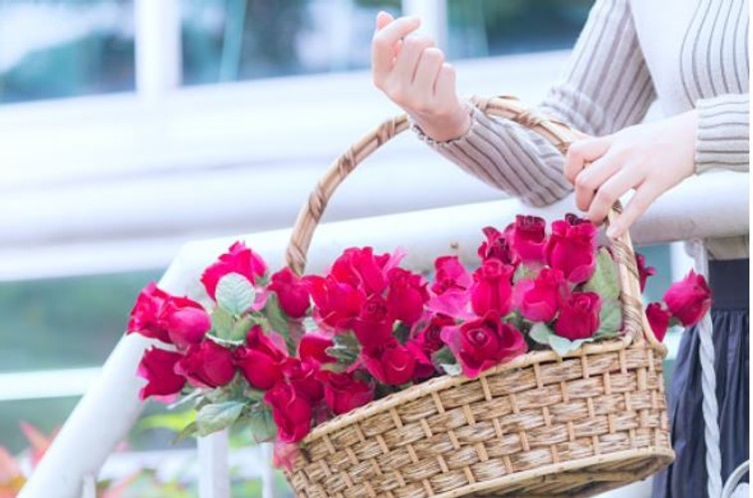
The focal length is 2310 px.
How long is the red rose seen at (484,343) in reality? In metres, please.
0.06 m

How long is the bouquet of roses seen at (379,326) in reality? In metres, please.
0.50 m

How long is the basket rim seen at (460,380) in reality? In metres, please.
0.32 m

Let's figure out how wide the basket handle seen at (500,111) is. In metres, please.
0.29 m

